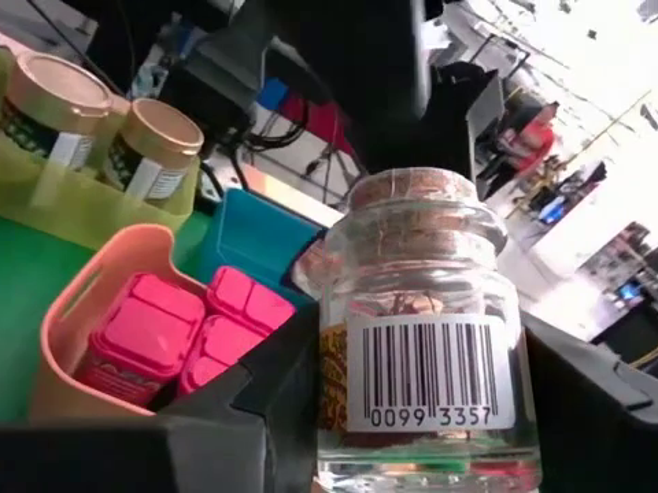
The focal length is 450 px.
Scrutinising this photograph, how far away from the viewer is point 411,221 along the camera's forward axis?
8.4 cm

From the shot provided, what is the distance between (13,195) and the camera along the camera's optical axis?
1.127 feet

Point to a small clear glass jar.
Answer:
(417,341)

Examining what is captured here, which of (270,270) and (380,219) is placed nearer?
(380,219)

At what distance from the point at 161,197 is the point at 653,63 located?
190.00 inches

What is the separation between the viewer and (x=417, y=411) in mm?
69

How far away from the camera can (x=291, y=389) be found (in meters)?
0.074

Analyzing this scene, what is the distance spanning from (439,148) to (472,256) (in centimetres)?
7.6

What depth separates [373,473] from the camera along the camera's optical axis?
0.075 metres

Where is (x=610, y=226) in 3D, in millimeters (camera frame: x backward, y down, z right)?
(-4205, -203, 2868)

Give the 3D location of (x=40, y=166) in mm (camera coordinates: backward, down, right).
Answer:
(-329, -56, -201)

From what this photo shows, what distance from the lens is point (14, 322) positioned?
0.302 metres

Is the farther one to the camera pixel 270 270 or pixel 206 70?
pixel 270 270

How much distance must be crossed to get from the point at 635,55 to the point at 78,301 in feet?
16.349

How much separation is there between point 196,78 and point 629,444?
44.3 cm

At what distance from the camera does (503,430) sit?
0.230ft

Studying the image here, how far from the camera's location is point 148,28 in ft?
2.328

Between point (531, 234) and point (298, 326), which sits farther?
point (531, 234)

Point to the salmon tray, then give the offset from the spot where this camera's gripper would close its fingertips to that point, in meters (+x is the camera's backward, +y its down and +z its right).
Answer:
(71,341), offset (-0.154, 0.034, -0.165)
